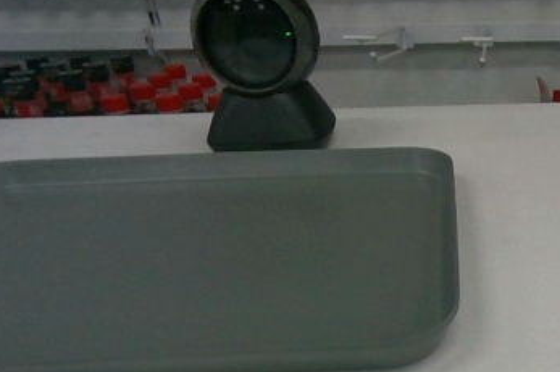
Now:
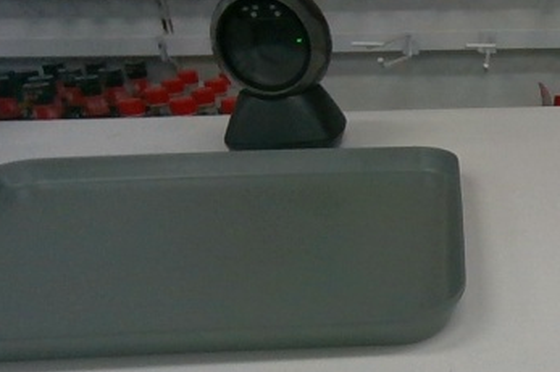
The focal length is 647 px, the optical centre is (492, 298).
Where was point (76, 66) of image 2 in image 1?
[60, 61]
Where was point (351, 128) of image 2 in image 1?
[340, 126]
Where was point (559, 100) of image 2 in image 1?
[557, 95]
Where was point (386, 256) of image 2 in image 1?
[376, 267]
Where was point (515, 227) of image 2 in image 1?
[514, 234]
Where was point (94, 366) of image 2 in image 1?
out of view
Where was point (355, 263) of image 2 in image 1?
[343, 275]
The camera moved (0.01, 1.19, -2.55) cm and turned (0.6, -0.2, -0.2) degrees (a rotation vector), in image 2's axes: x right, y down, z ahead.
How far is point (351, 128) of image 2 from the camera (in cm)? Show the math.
In image 1: (340, 126)
Lens distortion: small
Without the rotation = (340, 126) rotated by (-0.6, 0.2, 0.2) degrees = (343, 133)
Shift in x = 343 − 351 = -8 px, too small to triangulate
Depth ≈ 64.6 cm
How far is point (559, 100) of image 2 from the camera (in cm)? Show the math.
In image 1: (557, 95)
Lens distortion: small
Without the rotation = (557, 95) rotated by (-0.6, 0.2, 0.2) degrees = (560, 103)
Shift in y = 103 − 100 = 3 px, too small to triangulate
Depth ≈ 112.8 cm
